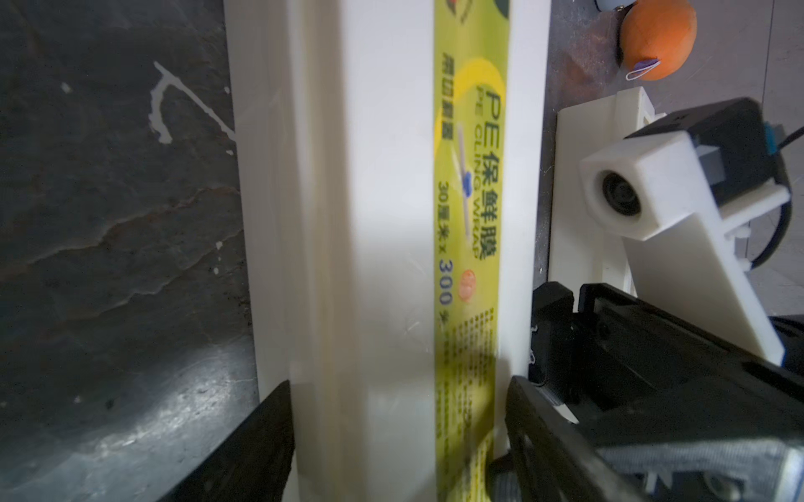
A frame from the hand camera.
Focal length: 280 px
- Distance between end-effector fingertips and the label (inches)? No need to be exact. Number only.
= 4
